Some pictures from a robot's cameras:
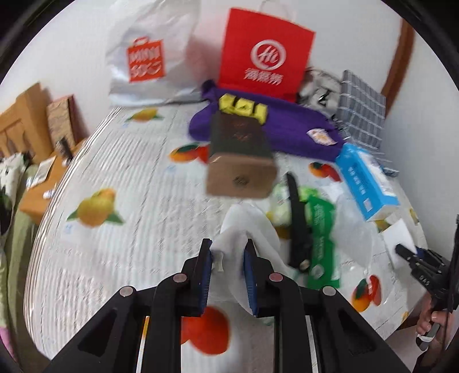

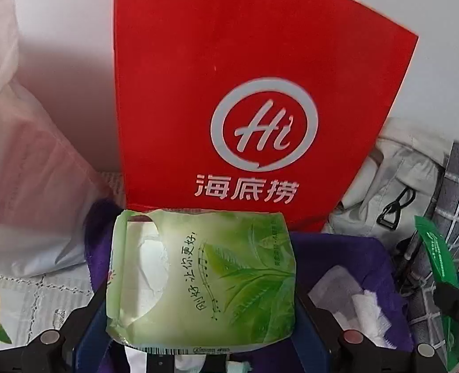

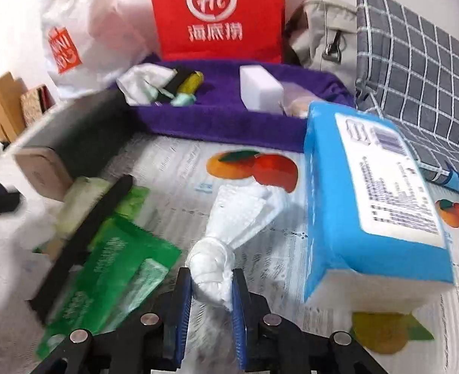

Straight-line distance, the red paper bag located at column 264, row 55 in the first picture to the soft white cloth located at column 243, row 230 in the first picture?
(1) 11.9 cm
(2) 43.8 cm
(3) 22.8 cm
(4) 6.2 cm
(2)
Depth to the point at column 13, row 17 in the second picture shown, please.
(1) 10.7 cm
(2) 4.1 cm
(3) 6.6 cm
(1)
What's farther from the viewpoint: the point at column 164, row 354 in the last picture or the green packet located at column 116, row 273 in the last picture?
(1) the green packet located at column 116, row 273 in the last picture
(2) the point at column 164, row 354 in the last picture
(1)
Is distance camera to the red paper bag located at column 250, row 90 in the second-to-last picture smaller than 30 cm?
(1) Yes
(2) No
(1)
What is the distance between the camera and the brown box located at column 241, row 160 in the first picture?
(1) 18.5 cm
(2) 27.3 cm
(1)
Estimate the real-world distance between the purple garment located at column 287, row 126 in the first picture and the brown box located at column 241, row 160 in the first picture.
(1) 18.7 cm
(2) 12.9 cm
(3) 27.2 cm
(3)
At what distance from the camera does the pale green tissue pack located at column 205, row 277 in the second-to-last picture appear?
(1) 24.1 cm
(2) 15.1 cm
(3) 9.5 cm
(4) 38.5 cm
(3)
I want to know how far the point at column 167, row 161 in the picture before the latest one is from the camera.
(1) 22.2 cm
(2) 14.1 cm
(1)
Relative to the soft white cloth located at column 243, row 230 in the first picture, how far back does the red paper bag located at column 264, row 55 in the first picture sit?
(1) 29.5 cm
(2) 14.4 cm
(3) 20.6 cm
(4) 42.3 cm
(3)
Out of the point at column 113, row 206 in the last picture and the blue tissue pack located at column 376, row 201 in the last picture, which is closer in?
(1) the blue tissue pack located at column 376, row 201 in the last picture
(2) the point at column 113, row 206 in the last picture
(1)
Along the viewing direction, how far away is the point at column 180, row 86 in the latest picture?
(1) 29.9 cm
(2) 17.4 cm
(1)
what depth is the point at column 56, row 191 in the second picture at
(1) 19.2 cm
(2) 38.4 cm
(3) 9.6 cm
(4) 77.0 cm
(1)
